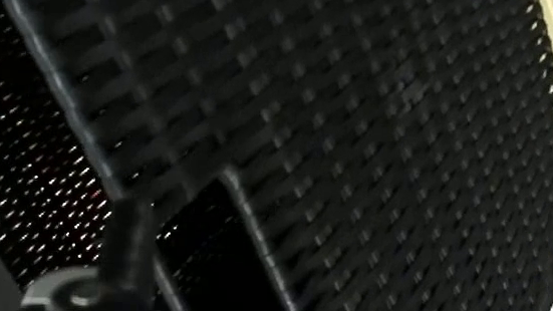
### Estimate the true distance between the surface at <409, 203> and the basket at <362, 40>. In inches, please. No need to be exact.
Around 3 in.

### Is the surface at <539, 284> or the basket at <362, 40> the nearer one?
Looks like the basket at <362, 40>.

### Can you tell how far the surface at <409, 203> is from the camera? In inches, please. No need to be exact.
Approximately 13 in.

### Tell me the distance from the viewpoint to the surface at <371, 225>. In inches, please. No need to be exact.
I'd say 12 in.

### Can you see whether the surface at <399, 191> or the surface at <539, 290> is farther from the camera?
That would be the surface at <539, 290>.

### Depth reading at the surface at <314, 30>? In inches, please. No need to be exact.
Close to 11 in.

### Based on this photo, what's the distance between the surface at <399, 191> and the surface at <539, 290>? In inches, please. No need to be exact.
Close to 6 in.

### Find the distance between the surface at <343, 268> and the camera. In inches, please. No need to be exact.
Depth: 11 in.

